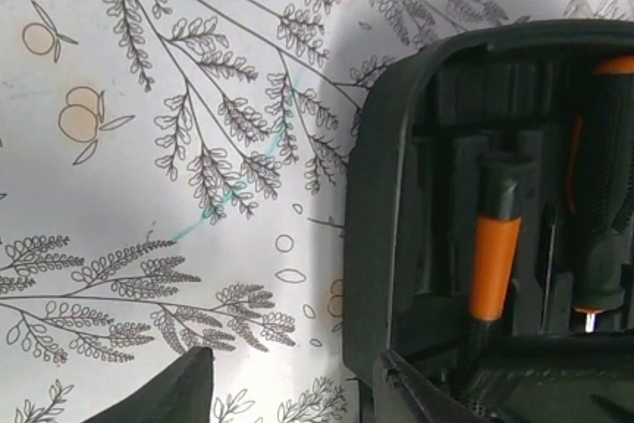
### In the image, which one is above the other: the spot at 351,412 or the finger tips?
the finger tips

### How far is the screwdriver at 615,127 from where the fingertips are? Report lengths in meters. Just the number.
0.15

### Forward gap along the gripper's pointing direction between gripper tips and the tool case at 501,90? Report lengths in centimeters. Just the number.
10

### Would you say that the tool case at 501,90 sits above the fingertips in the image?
yes

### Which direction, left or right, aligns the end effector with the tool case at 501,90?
right

